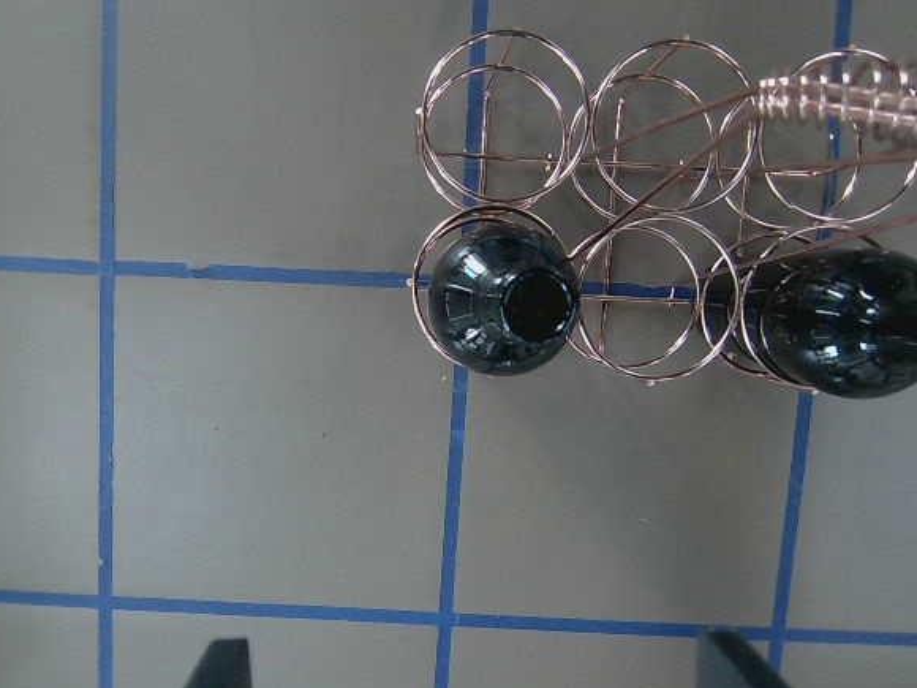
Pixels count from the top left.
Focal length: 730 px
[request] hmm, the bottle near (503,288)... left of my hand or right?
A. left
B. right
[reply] B
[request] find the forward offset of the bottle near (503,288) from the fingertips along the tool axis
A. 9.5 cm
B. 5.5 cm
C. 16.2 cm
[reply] A
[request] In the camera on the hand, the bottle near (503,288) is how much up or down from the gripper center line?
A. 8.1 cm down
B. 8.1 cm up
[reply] B
